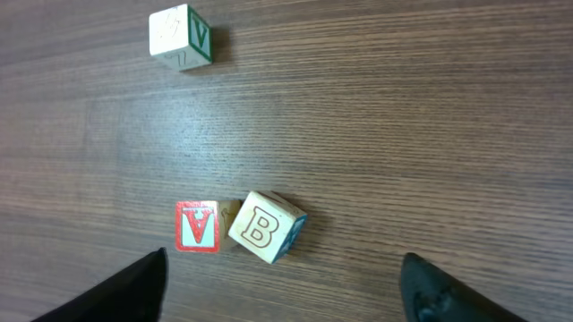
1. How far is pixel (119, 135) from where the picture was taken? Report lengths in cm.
approximately 23.2 cm
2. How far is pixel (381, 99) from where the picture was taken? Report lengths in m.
approximately 0.176 m
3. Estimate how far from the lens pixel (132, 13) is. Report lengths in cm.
approximately 24.0 cm
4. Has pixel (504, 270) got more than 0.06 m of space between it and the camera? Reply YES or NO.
YES
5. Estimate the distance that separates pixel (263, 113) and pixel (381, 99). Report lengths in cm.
approximately 7.6 cm
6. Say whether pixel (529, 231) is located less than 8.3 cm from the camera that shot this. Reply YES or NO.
NO
